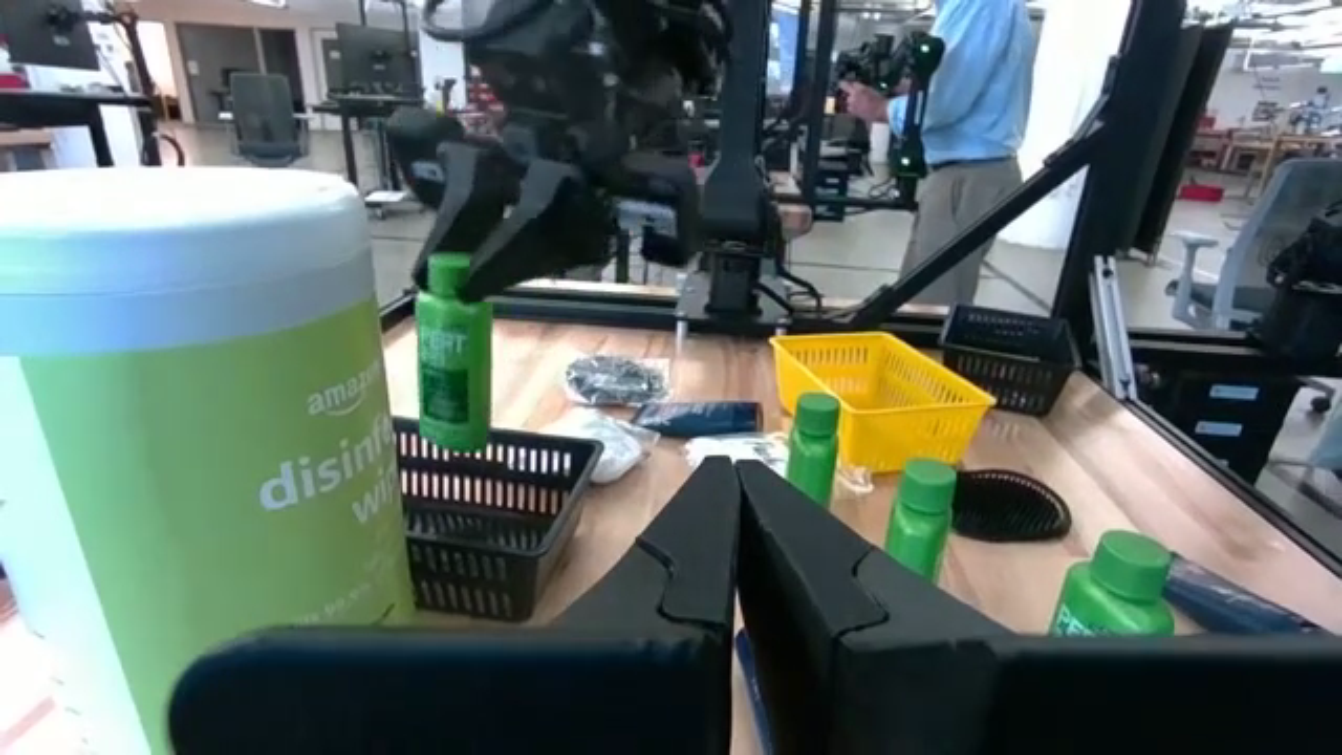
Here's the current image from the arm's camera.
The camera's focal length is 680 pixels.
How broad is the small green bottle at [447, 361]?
~3.3 centimeters
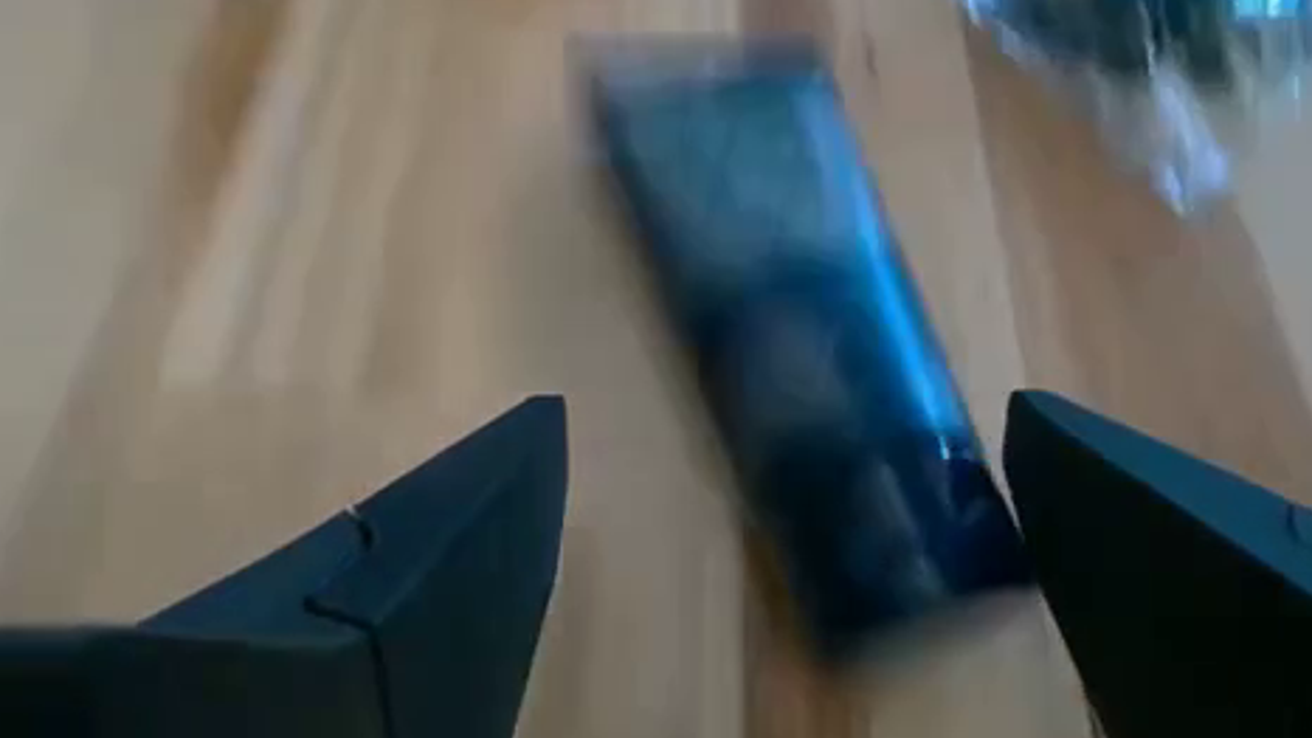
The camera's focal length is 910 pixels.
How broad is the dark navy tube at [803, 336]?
~3.3 centimeters
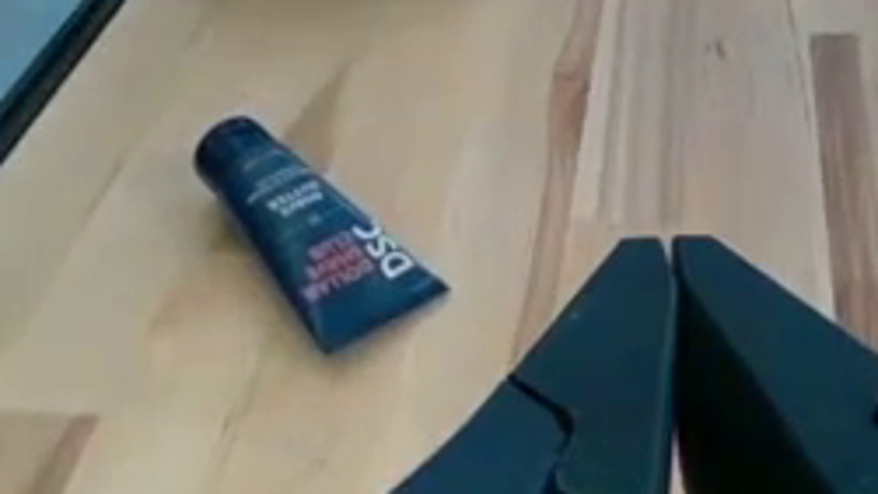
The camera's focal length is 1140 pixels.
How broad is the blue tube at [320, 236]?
~3.6 centimeters
